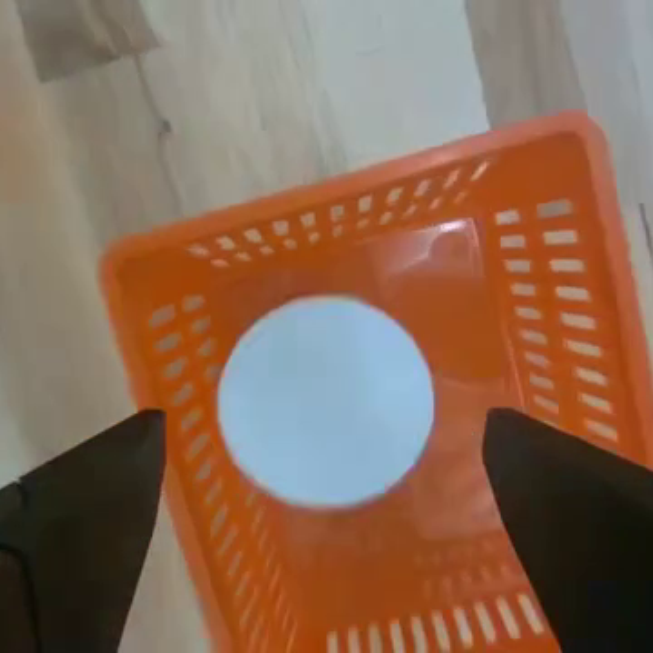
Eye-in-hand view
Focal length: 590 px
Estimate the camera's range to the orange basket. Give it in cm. 17.9
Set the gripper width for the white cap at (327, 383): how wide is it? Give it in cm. 4.3
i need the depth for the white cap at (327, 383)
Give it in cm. 11.8
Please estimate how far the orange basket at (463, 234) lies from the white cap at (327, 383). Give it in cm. 8.6
